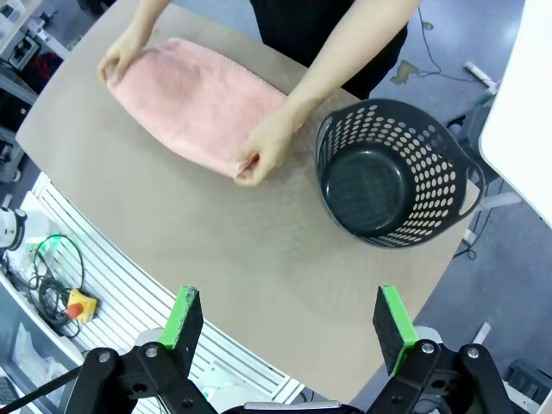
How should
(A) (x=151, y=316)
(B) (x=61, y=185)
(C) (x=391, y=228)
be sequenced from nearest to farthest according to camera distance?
(C) (x=391, y=228), (B) (x=61, y=185), (A) (x=151, y=316)

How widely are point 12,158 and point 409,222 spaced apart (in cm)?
239.1

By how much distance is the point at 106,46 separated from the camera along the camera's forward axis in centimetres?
72.5

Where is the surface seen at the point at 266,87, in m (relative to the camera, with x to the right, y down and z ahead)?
(-0.024, -0.277, 0.656)

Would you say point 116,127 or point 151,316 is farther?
point 151,316

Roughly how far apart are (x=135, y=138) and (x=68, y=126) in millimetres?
241

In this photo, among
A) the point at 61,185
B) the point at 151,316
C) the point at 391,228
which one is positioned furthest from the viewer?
the point at 151,316

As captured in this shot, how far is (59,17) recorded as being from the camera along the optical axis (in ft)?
5.852

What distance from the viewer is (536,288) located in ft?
4.747

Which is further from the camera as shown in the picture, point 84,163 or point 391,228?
point 84,163

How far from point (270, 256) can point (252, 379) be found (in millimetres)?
376

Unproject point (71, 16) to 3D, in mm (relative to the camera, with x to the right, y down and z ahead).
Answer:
(-1684, -1596, 1773)

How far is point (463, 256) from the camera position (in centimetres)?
149.8

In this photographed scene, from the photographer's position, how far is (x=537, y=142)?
65.2 centimetres

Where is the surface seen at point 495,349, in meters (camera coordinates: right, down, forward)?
(1.317, 0.830, 1.429)

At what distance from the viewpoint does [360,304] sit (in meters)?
0.634

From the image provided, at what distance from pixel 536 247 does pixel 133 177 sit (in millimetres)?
2140

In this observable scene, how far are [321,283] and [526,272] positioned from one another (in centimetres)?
167.4

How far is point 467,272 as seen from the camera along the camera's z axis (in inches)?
58.60

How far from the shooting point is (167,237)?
0.662 meters

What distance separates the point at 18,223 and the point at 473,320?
6.887ft

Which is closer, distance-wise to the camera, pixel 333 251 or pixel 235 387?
pixel 333 251

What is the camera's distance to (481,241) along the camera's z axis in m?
1.499
